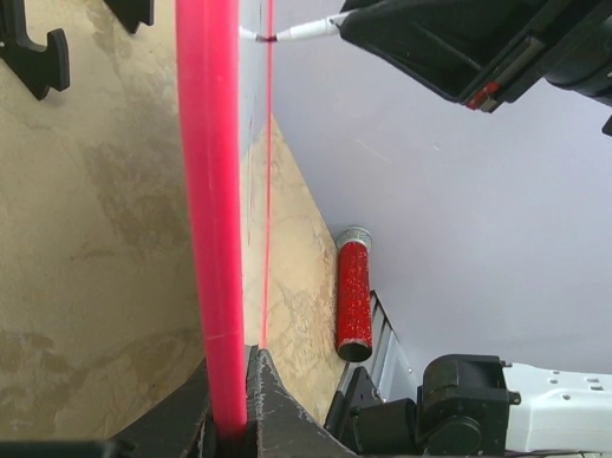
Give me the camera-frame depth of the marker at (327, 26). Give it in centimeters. 25.1 centimeters
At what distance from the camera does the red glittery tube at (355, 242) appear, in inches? 25.4 inches
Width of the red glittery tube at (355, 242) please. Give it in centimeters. 3.8 centimeters
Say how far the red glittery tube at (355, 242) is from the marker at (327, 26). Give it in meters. 0.413 meters
